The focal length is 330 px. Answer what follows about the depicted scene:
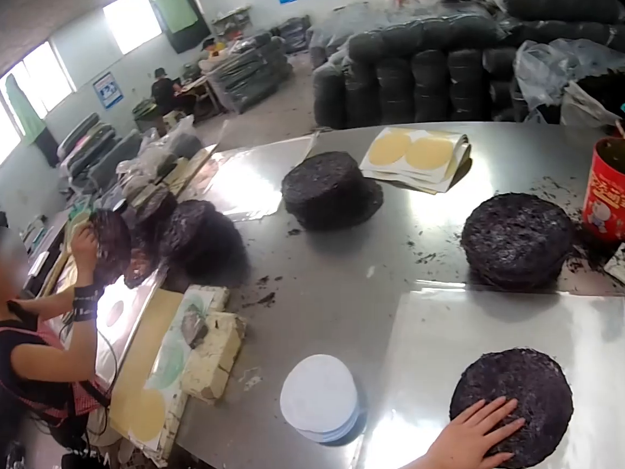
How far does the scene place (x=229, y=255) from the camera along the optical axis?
3.157 ft

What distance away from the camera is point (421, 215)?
2.549ft

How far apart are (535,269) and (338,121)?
177.7 cm

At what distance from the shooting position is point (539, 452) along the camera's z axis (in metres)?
0.320

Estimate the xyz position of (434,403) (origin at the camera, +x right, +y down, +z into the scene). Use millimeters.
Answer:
(183, 268, 452)

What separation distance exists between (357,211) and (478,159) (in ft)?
1.338

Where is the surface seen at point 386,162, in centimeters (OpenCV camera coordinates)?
(21.0, -21.2, 94.4)

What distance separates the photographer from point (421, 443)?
41.7cm

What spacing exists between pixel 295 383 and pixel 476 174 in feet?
2.421

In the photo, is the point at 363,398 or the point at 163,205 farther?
the point at 163,205

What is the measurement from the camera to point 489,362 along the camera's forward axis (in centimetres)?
45.5

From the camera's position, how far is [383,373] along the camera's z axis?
53.4 cm

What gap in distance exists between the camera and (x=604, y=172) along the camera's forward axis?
17.63 inches

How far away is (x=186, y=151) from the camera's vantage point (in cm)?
174.7

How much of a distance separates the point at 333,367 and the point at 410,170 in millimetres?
568

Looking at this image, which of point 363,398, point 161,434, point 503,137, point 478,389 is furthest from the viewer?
point 503,137

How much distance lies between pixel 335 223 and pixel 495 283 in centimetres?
42.9

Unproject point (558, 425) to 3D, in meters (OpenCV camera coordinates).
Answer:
(0.347, 0.283, 0.329)

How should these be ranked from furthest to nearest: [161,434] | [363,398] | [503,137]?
[503,137] → [161,434] → [363,398]

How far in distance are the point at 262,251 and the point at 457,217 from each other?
20.51 inches

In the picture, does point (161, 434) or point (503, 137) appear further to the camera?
point (503, 137)

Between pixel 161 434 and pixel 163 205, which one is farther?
pixel 163 205

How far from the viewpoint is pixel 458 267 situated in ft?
2.085
